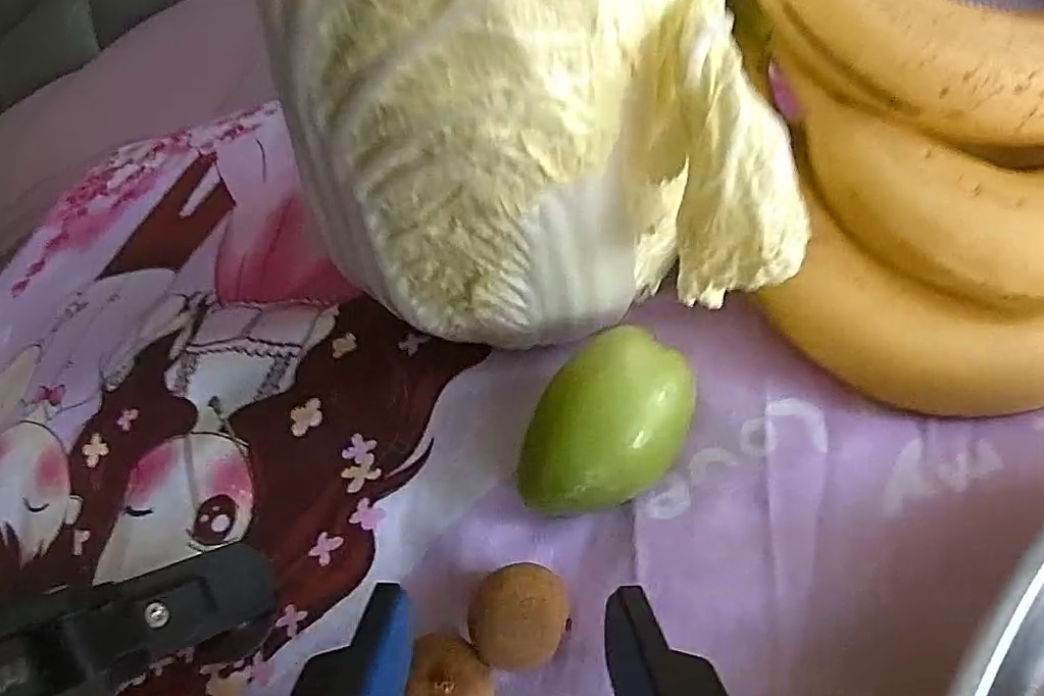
Name the wider object in real life: the round brown fruit located at (520,607) or the green fruit located at (611,418). the green fruit
If the green fruit located at (611,418) were picked up and set down at the cartoon-print cloth located at (169,382), which way would it have moved across the image: left or right? left
To end up at the round brown fruit located at (520,607), does the cartoon-print cloth located at (169,382) have to move farther from the camera or closer to it? closer
In the wrist camera's frame, what's the left/right, up/down and forward/back translation from the green fruit located at (611,418) to the round brown fruit located at (520,607)? A rough figure will do. left: 2 cm, down: 4 cm and back: 0 cm
To drag the round brown fruit located at (520,607) across to the cartoon-print cloth located at (169,382), does it go up or down in the image? up
